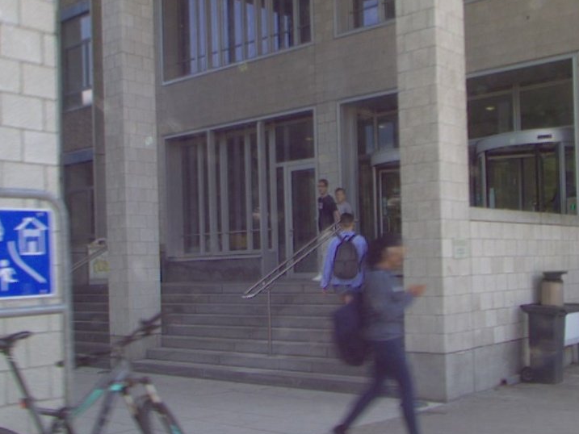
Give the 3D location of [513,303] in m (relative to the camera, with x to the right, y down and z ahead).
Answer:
(2.73, 1.03, 9.78)

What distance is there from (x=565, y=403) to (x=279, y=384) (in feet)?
11.4

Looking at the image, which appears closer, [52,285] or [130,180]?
[52,285]

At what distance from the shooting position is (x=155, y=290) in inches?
488

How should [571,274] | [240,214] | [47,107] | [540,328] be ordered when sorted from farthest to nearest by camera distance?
[240,214], [571,274], [540,328], [47,107]

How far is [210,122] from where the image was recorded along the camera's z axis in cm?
1869

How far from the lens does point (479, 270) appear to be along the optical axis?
9.16 m

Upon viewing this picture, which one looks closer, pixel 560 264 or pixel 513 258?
pixel 513 258

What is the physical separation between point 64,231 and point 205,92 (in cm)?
1518

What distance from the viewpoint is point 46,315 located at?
4595 mm

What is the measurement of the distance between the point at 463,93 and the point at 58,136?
213 inches

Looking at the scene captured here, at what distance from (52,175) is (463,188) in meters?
5.33

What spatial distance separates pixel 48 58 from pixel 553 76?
37.6 ft

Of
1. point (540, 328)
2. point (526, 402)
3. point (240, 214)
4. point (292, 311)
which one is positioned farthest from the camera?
point (240, 214)

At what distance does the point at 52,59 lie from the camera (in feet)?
16.3

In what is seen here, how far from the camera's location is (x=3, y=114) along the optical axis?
4.66m

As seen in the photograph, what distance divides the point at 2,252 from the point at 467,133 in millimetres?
6508

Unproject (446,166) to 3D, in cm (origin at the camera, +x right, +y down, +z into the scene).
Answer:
(169, -52, 871)

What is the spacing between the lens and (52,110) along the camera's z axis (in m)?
4.92

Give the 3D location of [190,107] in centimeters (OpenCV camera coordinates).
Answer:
(-241, -253, 1917)

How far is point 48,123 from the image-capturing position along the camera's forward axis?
4881mm

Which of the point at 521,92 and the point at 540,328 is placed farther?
the point at 521,92

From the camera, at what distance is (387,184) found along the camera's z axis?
1707cm
